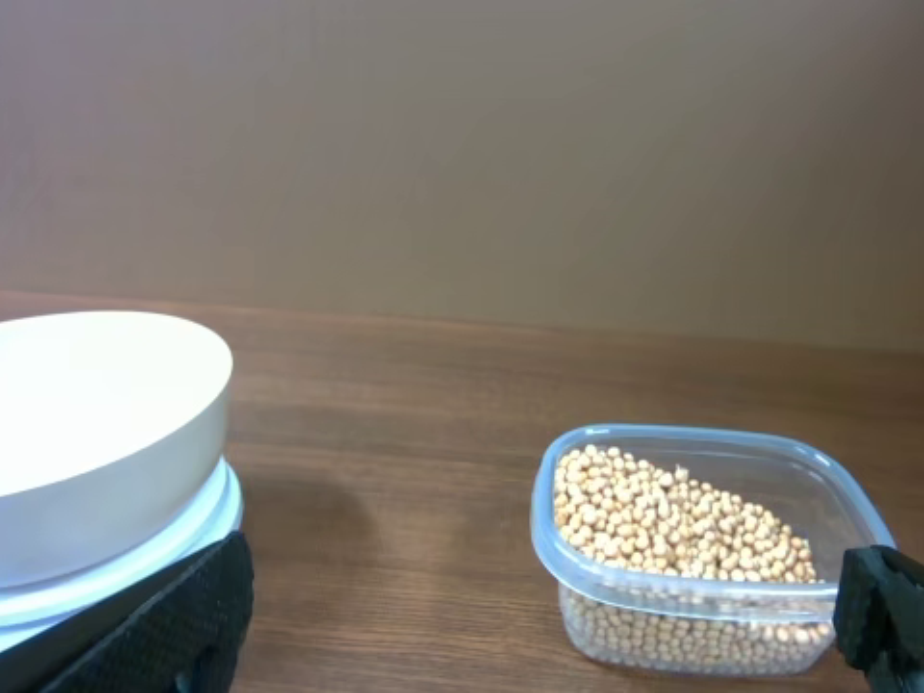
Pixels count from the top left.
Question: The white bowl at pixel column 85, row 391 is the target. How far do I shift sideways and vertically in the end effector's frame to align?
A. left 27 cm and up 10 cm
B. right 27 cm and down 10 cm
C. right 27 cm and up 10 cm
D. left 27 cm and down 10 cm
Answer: D. left 27 cm and down 10 cm

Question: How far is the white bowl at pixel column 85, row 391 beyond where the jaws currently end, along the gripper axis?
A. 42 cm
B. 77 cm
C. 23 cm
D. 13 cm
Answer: C. 23 cm

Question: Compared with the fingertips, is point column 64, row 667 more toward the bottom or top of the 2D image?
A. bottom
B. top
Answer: A. bottom

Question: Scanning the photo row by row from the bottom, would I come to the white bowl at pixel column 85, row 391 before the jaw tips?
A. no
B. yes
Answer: A. no

